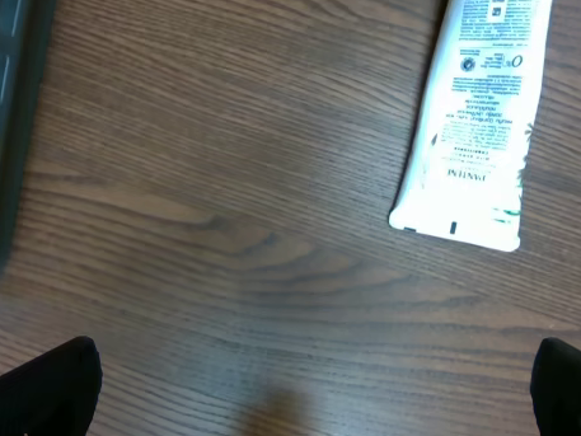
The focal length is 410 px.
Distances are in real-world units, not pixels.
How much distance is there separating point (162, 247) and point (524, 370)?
25.5 cm

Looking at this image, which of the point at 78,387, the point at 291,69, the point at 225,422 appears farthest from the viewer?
the point at 225,422

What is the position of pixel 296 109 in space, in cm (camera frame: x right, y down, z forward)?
(0.4, -6.9, 26.5)

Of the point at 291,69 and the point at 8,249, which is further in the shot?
the point at 8,249

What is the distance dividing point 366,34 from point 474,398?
9.82 inches

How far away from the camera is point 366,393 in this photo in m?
0.275

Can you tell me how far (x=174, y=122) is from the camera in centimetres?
27.2

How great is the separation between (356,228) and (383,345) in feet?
0.263

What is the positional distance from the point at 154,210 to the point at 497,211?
212mm

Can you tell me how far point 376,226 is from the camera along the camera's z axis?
267 millimetres

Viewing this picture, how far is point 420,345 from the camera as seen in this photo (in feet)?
0.886

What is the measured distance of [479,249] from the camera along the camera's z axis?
26.3 centimetres

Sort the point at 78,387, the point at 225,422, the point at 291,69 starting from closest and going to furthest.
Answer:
the point at 78,387
the point at 291,69
the point at 225,422

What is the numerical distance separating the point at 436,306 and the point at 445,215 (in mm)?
67

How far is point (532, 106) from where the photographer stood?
21.6 centimetres

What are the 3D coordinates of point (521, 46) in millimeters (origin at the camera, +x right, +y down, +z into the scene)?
(123, -92, 213)

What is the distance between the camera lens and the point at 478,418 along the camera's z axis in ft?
0.889

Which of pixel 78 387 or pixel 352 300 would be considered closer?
pixel 78 387

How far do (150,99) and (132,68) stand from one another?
2.3 cm

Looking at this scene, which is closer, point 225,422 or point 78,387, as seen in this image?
point 78,387

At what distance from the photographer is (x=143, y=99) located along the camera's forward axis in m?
0.272

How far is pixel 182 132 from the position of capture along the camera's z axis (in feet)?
0.892

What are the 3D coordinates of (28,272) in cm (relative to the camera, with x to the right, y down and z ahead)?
(-17.8, 3.7, 28.7)
